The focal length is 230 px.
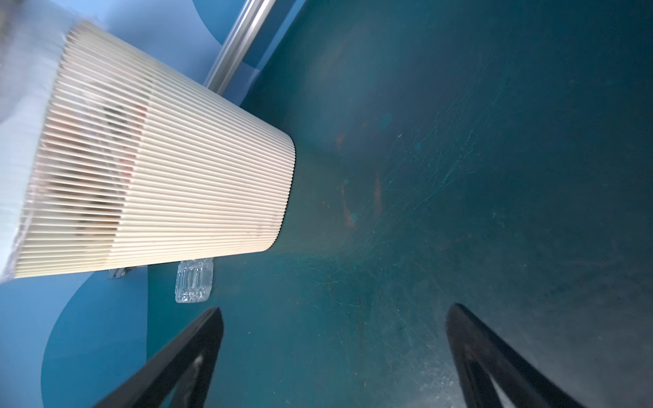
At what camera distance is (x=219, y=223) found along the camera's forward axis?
28.6 cm

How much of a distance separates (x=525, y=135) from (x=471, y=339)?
17.9 centimetres

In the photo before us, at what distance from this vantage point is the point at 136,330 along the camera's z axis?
0.686 metres

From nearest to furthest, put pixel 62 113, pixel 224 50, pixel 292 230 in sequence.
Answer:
pixel 62 113, pixel 292 230, pixel 224 50

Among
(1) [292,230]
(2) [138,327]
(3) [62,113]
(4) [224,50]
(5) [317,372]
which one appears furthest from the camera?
(2) [138,327]

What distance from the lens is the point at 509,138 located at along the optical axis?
0.635 feet

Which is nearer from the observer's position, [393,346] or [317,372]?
[393,346]

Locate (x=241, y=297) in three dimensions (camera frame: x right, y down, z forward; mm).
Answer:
(-151, 181, 401)

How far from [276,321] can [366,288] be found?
0.539 ft

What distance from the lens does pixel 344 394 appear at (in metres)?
0.249

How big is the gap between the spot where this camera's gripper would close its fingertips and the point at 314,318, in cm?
22.6

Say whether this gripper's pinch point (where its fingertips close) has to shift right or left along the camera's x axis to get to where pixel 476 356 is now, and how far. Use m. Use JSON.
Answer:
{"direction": "right", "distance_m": 0.051}

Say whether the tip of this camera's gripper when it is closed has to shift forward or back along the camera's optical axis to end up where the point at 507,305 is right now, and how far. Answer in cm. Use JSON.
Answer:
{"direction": "forward", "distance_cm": 8.2}

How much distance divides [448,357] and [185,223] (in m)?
0.285

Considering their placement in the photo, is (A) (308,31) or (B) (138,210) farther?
(A) (308,31)

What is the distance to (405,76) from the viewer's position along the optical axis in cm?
26.7

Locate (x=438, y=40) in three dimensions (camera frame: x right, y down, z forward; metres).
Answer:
(0.120, -0.149, 0.249)

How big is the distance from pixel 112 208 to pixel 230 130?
0.136 meters

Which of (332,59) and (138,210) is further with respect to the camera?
(332,59)

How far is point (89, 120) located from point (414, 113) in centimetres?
29.8

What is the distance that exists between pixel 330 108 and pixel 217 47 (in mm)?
278

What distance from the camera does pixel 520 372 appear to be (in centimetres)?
6.1

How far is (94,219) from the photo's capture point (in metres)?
0.197

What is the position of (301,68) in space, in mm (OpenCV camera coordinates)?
(-45, -196, 404)

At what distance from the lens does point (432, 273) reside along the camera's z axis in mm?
214

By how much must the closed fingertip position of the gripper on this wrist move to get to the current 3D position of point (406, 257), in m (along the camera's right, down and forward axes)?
(0.081, 0.015, 0.138)

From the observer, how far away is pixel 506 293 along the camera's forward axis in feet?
0.584
